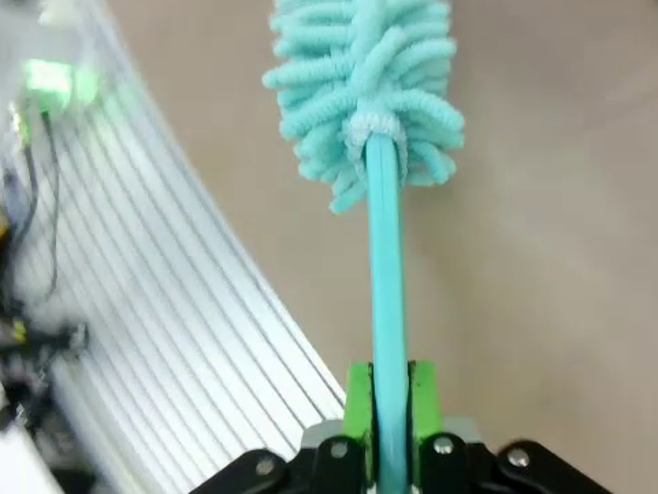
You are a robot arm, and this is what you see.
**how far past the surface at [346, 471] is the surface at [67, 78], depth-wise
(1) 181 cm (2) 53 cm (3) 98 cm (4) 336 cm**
2

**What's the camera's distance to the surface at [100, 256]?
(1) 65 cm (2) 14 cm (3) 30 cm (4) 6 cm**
1

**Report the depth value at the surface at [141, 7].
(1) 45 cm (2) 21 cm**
1

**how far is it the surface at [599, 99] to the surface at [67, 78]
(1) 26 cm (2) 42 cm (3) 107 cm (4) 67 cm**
4

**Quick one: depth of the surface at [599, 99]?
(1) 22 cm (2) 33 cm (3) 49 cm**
2

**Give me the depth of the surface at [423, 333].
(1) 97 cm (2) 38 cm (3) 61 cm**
2

